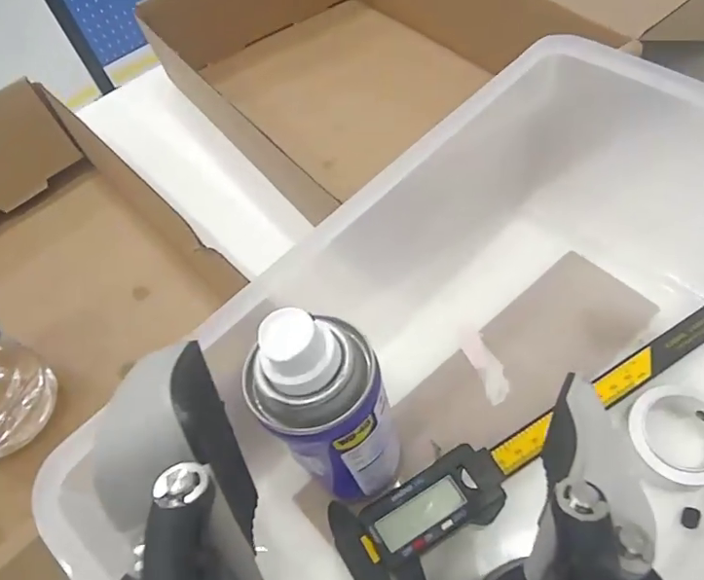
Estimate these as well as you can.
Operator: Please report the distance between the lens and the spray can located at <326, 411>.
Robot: Roughly 14 centimetres from the viewpoint.
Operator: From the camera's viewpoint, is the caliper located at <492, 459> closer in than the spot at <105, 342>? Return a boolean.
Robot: true
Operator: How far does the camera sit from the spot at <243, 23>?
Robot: About 47 centimetres.
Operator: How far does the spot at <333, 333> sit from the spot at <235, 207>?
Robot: approx 23 centimetres
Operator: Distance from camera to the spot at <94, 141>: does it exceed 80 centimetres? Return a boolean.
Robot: false
